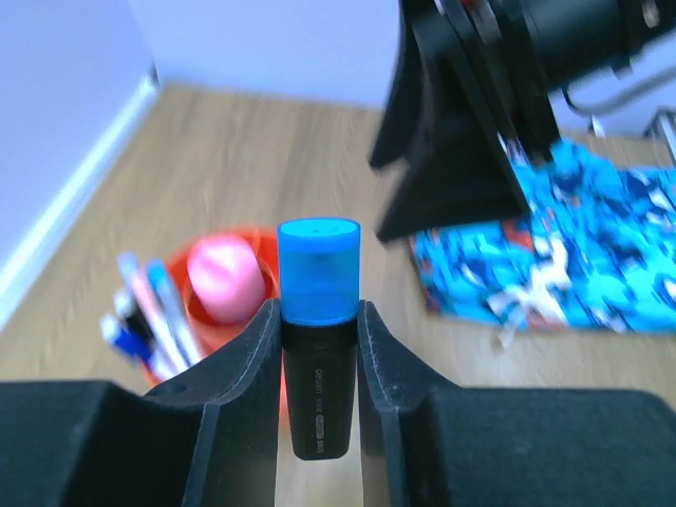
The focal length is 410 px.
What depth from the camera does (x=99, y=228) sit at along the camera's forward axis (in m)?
0.465

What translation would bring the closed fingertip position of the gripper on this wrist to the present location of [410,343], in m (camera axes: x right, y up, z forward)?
(0.072, -0.061, 0.240)

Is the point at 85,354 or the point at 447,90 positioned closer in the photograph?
the point at 447,90

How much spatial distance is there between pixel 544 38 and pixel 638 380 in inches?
13.54

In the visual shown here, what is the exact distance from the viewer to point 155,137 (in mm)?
551

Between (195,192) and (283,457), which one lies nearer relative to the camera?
(283,457)

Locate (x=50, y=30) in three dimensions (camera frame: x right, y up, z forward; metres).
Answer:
(-0.318, 0.250, 0.448)

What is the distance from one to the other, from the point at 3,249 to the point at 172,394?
484 mm

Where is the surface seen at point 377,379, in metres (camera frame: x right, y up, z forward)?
(0.007, -0.023, 0.080)

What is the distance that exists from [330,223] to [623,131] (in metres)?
0.634

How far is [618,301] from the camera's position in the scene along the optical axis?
15.48 inches

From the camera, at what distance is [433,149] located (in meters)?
0.175

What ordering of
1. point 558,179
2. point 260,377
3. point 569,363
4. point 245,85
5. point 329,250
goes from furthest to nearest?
1. point 245,85
2. point 558,179
3. point 569,363
4. point 329,250
5. point 260,377

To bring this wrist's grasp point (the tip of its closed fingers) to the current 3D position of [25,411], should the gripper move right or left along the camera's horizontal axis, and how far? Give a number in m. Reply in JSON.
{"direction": "left", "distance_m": 0.019}

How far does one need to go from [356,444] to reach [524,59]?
0.300 meters

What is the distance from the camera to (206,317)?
0.899ft

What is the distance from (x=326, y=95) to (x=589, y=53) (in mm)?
517

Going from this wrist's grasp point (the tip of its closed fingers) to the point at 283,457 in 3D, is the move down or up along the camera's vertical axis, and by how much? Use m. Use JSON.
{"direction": "down", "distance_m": 0.144}

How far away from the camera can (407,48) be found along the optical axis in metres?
0.216

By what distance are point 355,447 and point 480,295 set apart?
176mm

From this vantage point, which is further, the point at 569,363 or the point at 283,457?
the point at 569,363

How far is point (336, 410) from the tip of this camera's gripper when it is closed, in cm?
3.6

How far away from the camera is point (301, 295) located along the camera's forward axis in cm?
12.8

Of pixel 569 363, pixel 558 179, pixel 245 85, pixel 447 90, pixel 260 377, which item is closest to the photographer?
pixel 260 377

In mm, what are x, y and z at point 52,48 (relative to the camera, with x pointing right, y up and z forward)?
(-319, 233, 453)

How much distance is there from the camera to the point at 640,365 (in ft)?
1.237

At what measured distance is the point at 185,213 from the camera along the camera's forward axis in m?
0.478
